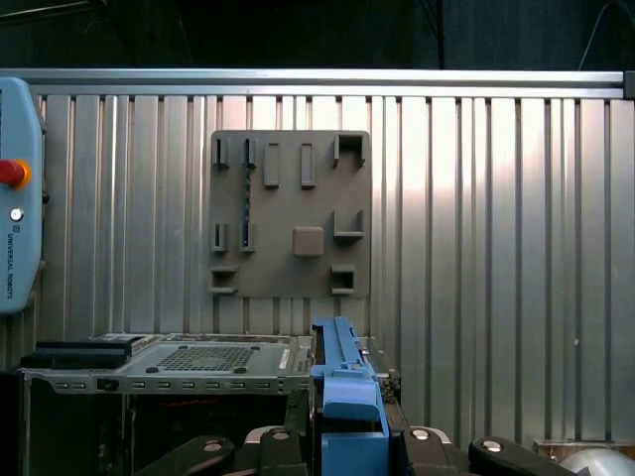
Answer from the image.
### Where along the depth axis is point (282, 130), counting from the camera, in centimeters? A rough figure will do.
51 centimetres from the camera.

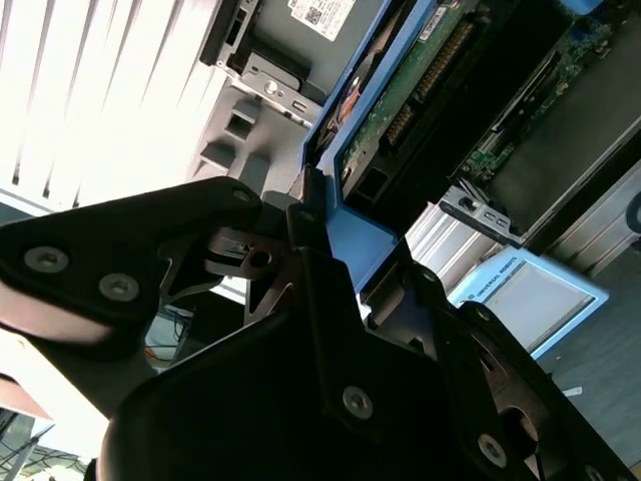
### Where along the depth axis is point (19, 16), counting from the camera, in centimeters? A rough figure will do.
43 centimetres from the camera.

